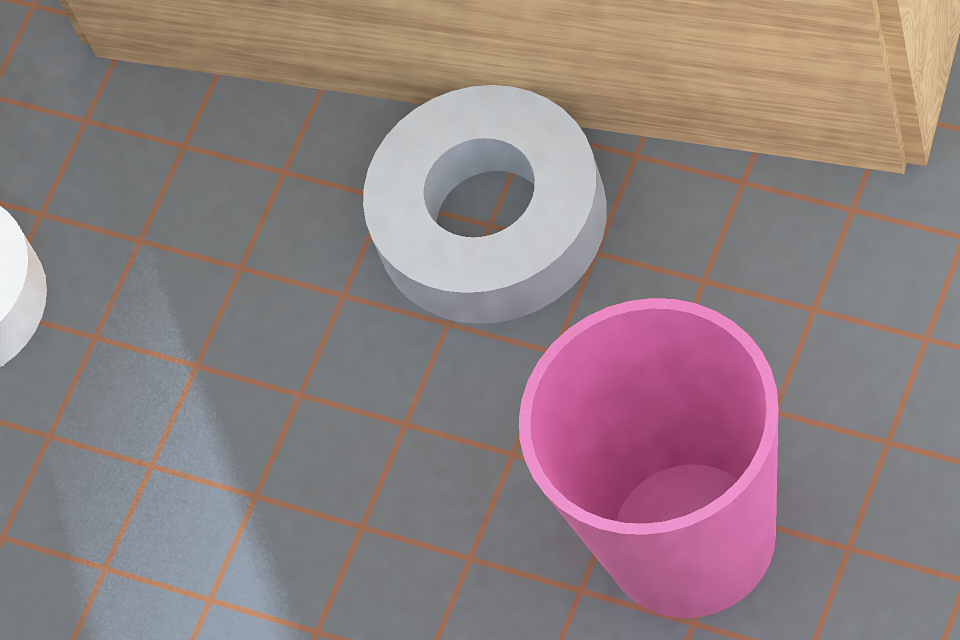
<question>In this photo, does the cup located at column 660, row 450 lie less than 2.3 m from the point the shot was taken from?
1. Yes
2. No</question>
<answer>1.</answer>
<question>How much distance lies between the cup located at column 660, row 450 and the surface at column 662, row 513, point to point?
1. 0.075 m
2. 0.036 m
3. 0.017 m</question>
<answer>3.</answer>
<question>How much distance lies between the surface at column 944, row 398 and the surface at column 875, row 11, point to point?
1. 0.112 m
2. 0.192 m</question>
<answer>1.</answer>
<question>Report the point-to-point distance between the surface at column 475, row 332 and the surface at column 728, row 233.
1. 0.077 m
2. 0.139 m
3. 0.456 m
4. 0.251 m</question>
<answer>1.</answer>
